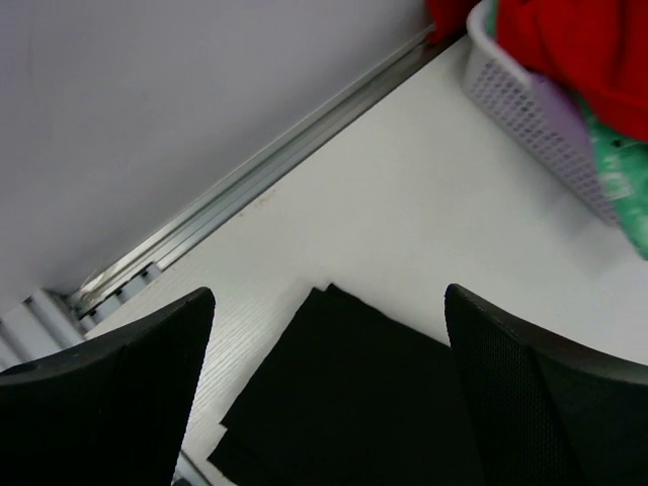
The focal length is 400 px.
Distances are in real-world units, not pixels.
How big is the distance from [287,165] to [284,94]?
80 mm

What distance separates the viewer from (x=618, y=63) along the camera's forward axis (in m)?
0.337

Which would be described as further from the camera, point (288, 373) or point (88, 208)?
point (288, 373)

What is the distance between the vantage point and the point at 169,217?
44.7 centimetres

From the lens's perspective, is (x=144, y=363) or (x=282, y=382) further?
(x=282, y=382)

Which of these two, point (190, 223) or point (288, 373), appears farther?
point (190, 223)

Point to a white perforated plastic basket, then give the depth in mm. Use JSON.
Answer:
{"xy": [527, 112], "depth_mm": 449}

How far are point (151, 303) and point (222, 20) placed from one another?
10.19 inches

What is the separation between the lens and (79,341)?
362 millimetres

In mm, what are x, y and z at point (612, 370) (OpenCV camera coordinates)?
(52, 23, 72)

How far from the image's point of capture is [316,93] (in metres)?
0.494

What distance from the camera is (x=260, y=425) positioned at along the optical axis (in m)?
0.361

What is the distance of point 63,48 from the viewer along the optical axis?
213 millimetres

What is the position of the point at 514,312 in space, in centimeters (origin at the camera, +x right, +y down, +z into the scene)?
(20.7, 7.6, 44.1)

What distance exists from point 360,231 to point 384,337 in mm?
117

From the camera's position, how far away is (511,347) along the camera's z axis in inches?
3.66

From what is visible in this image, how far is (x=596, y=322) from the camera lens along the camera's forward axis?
1.491ft

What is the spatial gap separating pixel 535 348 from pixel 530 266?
1.381 ft
